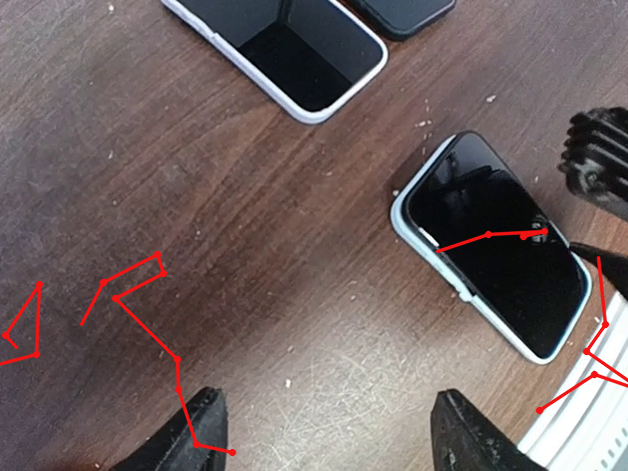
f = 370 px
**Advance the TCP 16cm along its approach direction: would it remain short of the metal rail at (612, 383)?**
no

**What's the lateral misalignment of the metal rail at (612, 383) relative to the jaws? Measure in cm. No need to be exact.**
23 to the right

